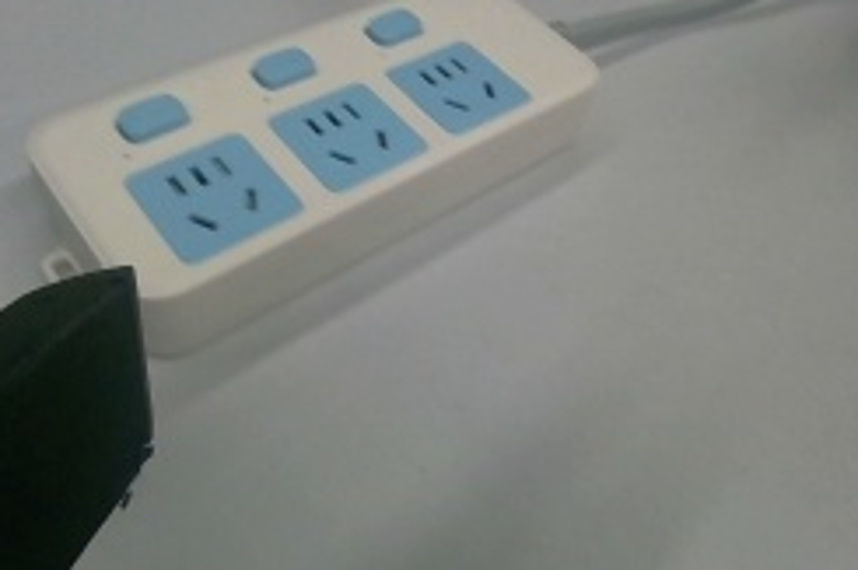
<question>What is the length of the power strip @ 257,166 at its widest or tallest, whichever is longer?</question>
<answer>17.7cm</answer>
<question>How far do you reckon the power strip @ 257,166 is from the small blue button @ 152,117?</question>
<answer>3.4cm</answer>
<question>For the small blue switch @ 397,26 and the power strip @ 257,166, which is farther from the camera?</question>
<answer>the small blue switch</answer>
